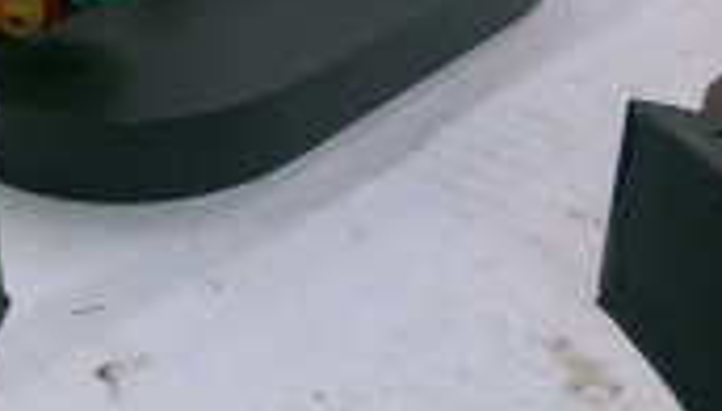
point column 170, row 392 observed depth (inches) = 9
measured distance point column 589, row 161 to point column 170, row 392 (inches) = 6
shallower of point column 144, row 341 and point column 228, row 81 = point column 144, row 341
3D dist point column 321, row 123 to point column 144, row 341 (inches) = 4
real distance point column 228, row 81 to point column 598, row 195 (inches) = 5
